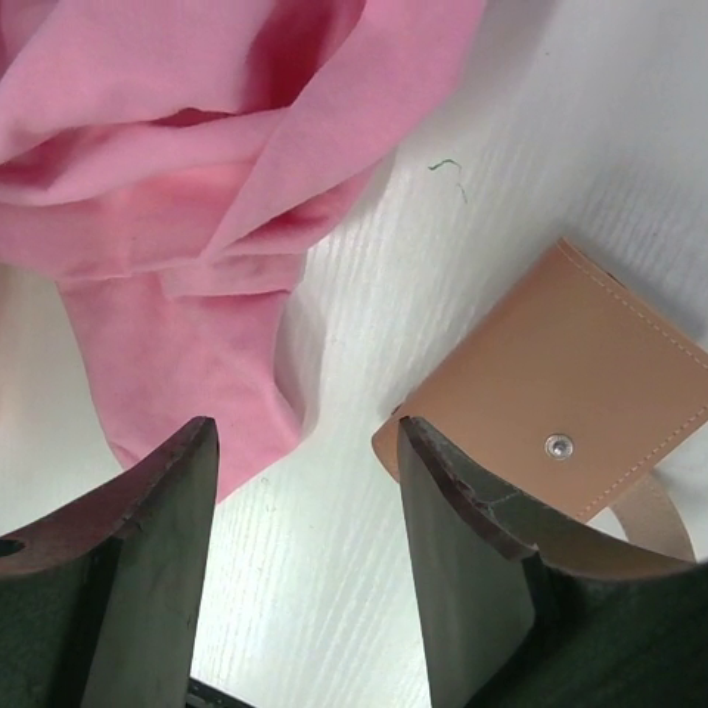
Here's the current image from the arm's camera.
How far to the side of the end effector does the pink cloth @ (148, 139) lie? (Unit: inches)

About 1.9 inches to the left, I think.

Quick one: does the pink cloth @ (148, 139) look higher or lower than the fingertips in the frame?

The pink cloth @ (148, 139) is higher in the frame.

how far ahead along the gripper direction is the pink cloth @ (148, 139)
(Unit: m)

Something like 0.090 metres.

